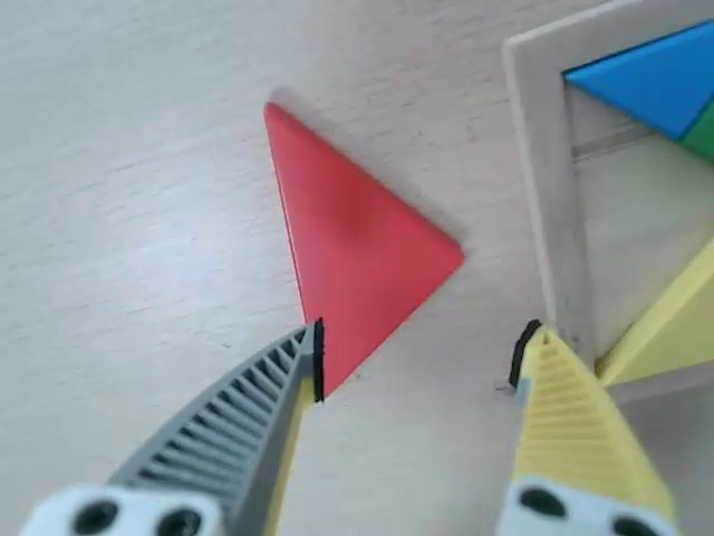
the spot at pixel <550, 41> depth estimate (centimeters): 11.6
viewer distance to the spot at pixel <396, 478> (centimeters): 19.8
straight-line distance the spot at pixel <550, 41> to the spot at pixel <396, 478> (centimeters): 16.0
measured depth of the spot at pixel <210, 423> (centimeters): 9.1
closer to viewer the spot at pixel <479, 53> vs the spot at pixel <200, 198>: spot at pixel <479, 53>
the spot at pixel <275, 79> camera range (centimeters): 12.9
